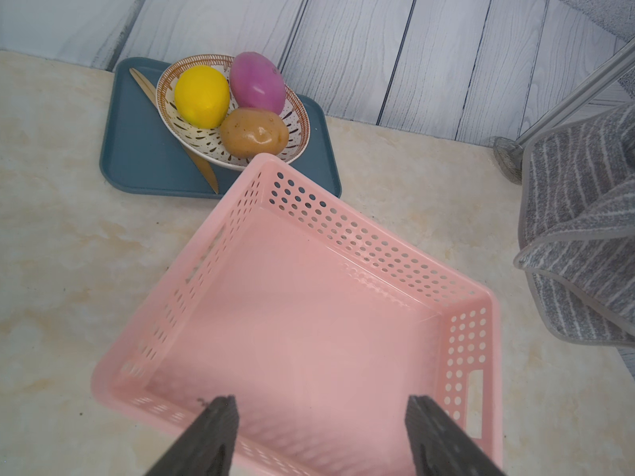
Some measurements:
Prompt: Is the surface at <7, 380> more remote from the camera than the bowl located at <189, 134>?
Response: No.

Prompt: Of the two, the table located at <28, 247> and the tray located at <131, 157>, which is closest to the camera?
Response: The table.

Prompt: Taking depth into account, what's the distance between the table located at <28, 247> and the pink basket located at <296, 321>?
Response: 27 centimetres.

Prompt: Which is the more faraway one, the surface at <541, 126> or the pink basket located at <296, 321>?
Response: The surface at <541, 126>.

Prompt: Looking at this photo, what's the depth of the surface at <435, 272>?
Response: 33 centimetres.

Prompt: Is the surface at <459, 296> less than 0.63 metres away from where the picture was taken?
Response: Yes.

